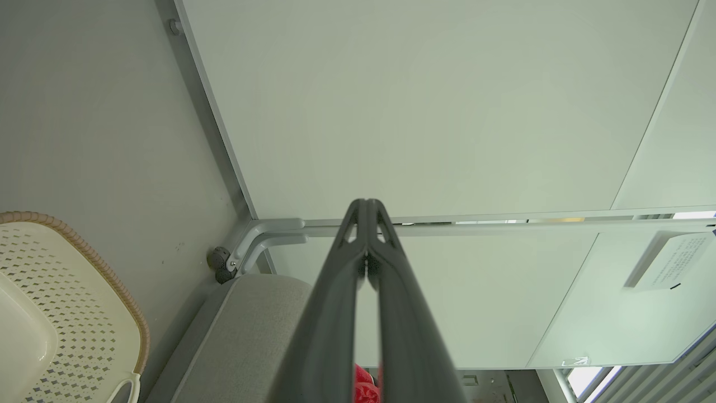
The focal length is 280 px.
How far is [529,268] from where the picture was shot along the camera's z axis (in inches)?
38.87

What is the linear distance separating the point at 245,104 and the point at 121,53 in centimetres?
26.6

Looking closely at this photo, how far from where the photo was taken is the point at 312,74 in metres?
0.66

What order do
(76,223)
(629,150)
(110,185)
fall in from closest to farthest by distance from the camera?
(76,223) → (110,185) → (629,150)

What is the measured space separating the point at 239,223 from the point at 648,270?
148.4 centimetres

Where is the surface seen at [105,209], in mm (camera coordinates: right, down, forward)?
(-471, 32, 492)

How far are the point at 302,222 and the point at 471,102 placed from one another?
0.62 m

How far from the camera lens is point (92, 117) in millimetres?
472

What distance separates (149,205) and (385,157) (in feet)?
1.91

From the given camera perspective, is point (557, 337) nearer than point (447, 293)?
No

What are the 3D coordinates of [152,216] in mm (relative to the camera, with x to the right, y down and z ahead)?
(-456, 54, 597)

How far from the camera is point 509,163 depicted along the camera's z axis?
763 millimetres

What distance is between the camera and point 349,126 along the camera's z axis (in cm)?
73.1

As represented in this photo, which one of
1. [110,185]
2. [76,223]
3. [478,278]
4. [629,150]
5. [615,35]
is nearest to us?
[76,223]

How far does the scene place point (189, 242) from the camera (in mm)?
707

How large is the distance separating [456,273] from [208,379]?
2.744ft

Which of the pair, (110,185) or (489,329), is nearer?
(110,185)

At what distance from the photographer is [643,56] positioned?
584mm

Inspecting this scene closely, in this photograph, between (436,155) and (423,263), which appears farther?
(423,263)

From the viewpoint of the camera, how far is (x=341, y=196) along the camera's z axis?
0.86 m

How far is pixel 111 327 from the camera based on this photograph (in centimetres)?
39.1

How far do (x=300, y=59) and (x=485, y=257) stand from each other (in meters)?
0.87

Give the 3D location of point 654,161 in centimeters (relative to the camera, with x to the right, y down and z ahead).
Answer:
(82.9, -8.7, 72.3)
